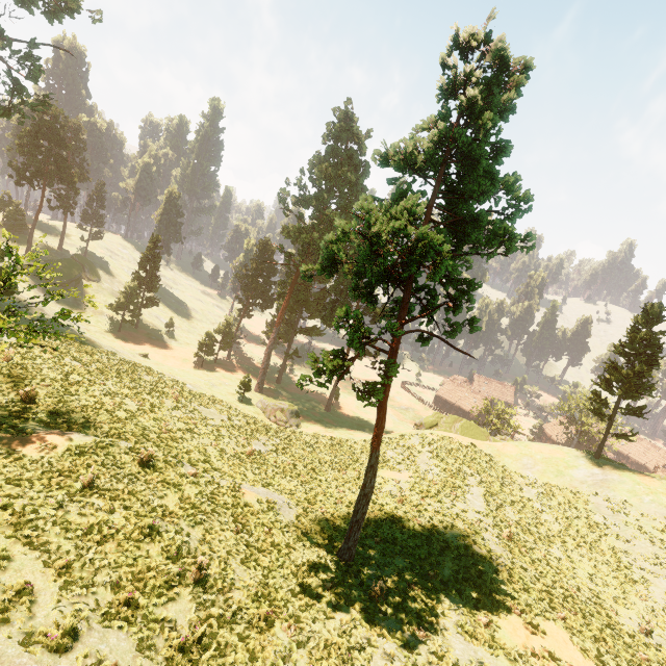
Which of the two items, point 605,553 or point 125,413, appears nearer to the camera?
point 125,413

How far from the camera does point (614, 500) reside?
2861cm

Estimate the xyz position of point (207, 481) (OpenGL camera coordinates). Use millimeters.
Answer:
(-6178, -7306, -16406)

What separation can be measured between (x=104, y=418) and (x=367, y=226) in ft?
56.4

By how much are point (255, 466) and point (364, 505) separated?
33.7ft

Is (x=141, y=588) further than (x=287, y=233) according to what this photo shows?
No

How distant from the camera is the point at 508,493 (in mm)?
29484

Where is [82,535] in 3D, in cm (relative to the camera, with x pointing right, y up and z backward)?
(-764, -618, -1017)

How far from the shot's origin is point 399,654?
10977 mm

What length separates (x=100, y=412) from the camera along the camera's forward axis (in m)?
18.2

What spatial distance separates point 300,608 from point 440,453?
79.3 feet

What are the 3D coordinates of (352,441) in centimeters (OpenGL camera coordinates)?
(215, -1216, -3725)

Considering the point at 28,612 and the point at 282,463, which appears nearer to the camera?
the point at 28,612

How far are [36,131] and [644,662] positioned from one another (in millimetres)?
80604

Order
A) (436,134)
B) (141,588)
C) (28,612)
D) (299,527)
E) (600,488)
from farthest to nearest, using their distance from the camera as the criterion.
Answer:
(600,488), (299,527), (436,134), (141,588), (28,612)

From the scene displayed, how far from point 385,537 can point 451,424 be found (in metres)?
24.7

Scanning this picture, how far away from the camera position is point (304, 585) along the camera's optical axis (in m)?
13.2

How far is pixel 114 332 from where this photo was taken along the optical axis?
5347 cm

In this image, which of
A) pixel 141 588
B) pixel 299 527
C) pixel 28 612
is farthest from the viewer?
pixel 299 527

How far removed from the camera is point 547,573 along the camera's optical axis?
61.9ft

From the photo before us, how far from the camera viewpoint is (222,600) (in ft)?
35.5

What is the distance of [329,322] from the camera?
54.3m

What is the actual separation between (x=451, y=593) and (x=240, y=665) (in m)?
9.98
